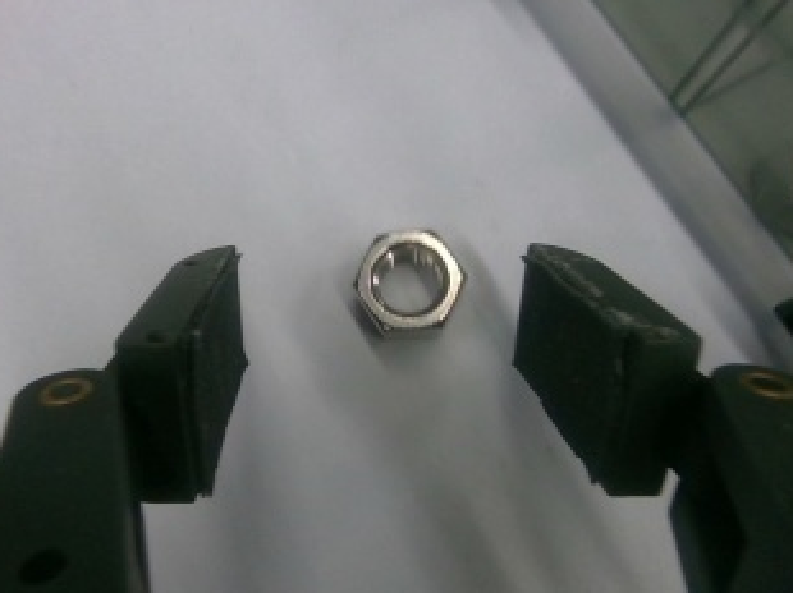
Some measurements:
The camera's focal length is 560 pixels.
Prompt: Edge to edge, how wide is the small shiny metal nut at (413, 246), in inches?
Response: About 0.8 inches

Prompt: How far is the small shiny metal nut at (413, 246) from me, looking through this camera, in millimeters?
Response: About 117 millimeters

